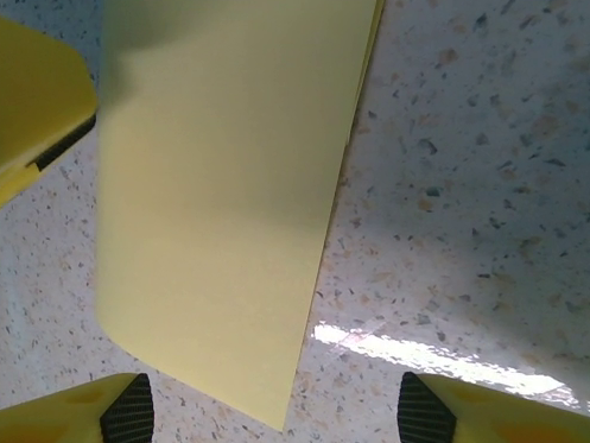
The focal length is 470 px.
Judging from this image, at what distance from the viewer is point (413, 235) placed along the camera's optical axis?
4.47 inches

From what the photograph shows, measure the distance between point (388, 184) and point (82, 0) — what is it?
0.416 ft

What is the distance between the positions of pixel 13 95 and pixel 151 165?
74mm

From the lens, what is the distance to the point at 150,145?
0.155 meters

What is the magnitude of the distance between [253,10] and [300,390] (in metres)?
0.110

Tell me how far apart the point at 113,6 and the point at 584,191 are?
5.75 inches

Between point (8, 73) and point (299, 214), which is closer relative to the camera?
point (8, 73)

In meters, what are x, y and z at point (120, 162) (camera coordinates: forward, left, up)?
(0.164, 0.063, 0.021)

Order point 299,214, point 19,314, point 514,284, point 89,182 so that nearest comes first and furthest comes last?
point 514,284
point 299,214
point 89,182
point 19,314

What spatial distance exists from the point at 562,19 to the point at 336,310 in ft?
0.274

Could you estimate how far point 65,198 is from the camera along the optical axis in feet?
0.616

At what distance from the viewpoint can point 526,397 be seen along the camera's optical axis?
0.107 meters

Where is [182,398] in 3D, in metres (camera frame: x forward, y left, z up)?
(0.173, 0.043, -0.067)

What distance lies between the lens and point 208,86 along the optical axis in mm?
137

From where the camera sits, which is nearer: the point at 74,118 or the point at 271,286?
the point at 74,118

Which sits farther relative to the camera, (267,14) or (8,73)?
(267,14)

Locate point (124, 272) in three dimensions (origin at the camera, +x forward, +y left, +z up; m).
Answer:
(0.176, 0.066, -0.020)

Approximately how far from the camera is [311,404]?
140mm

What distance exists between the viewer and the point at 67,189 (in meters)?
0.186

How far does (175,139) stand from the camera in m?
0.148

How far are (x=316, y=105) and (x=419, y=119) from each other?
0.027 m

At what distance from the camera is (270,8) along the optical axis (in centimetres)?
12.1

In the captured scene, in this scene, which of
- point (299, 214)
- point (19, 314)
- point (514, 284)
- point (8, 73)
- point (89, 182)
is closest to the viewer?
point (8, 73)
